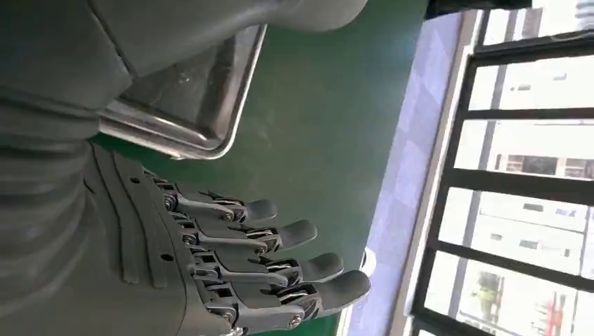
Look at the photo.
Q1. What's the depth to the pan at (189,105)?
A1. 20.8 centimetres

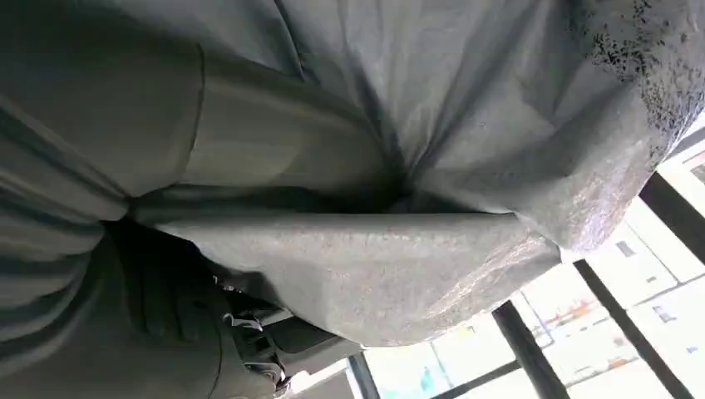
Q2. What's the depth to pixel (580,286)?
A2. 238.9 centimetres

